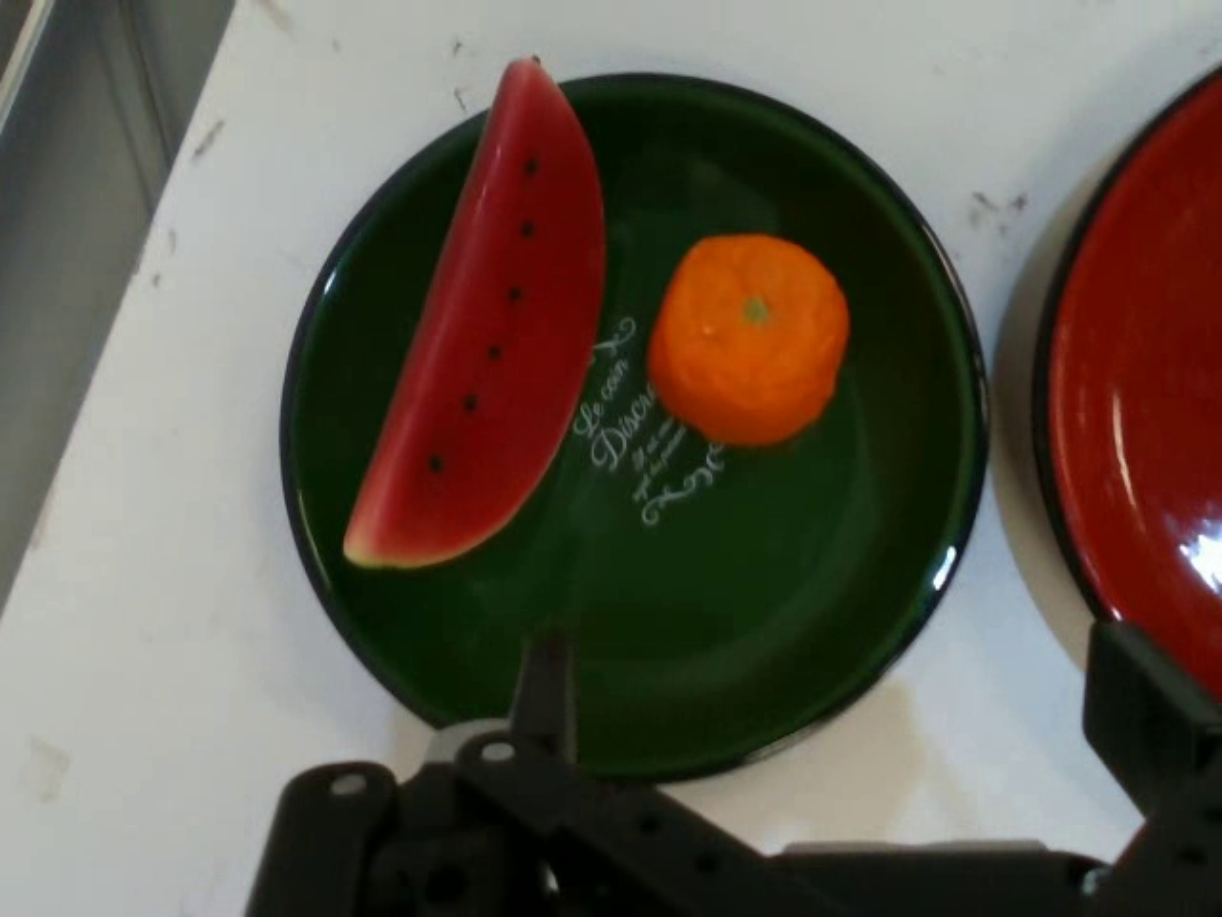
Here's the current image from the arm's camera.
Q1. How far is the green plate at (800, 572) away from the watermelon slice at (489, 325)?
A1. Roughly 126mm.

Q2. Can you estimate how wide the orange at (747, 341) actually is?
A2. Roughly 57mm.

Q3. depth of the orange at (747, 341)
A3. Roughly 335mm.

